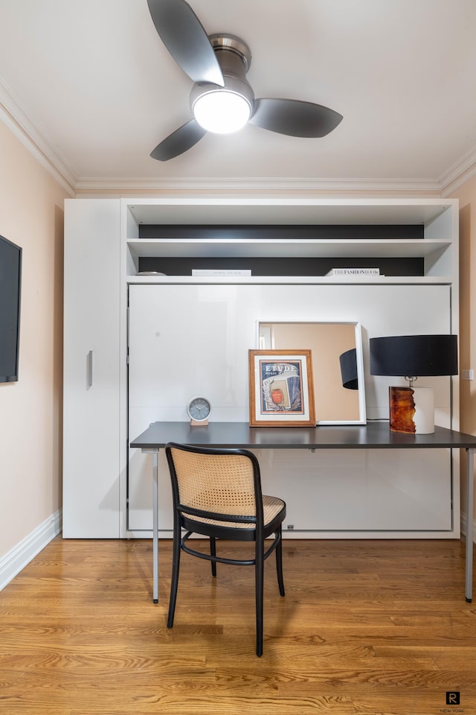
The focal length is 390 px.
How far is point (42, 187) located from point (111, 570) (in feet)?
8.05

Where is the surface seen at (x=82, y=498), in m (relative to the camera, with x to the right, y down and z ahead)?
(-1.04, 0.94, 2.63)

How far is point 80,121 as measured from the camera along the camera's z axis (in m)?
2.35

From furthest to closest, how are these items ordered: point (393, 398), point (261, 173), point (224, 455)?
point (261, 173), point (393, 398), point (224, 455)

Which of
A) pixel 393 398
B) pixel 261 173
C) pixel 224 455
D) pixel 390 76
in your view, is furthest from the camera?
pixel 261 173

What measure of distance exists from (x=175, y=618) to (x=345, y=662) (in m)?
0.78

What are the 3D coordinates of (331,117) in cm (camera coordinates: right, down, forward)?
(44, -113, 185)

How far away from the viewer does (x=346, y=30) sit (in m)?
1.68

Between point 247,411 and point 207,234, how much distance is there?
1423 mm

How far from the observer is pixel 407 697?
56.6 inches

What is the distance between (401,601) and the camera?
2.01 m

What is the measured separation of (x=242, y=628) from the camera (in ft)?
5.89

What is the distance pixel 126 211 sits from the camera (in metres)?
2.68

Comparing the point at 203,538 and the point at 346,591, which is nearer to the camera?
the point at 346,591

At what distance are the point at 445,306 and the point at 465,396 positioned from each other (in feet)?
2.15

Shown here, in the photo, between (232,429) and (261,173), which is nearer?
(232,429)

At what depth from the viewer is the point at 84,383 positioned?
264 cm

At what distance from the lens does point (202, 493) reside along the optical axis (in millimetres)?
1762

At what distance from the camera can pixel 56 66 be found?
6.28ft

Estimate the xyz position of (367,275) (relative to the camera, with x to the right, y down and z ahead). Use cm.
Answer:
(90, -57, 272)

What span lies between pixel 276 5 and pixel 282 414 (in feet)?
6.61

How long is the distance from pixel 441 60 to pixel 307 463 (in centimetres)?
235

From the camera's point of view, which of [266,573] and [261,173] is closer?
[266,573]
